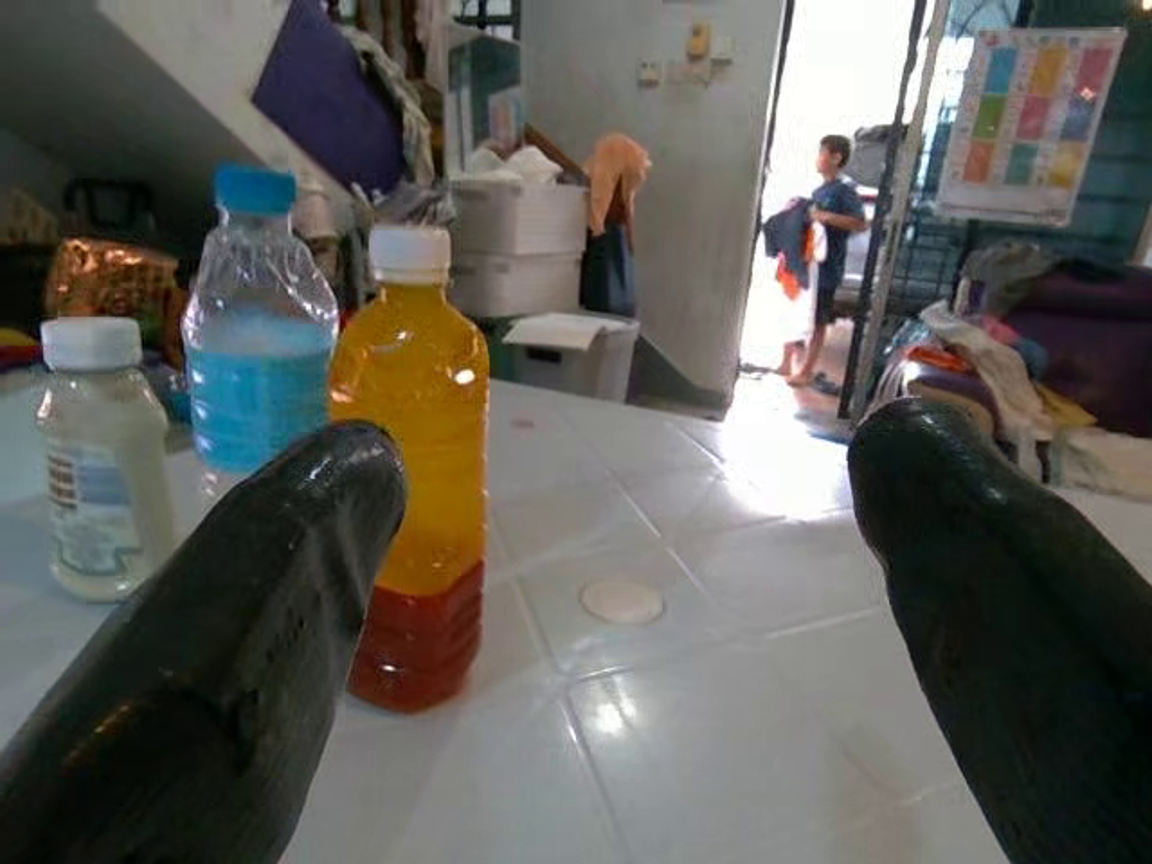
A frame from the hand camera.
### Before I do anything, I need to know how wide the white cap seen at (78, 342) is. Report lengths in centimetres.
2.4 cm

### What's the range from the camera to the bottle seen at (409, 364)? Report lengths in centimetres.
26.1 cm

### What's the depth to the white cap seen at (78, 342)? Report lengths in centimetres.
32.6 cm

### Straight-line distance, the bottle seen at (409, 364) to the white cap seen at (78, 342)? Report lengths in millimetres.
176 mm

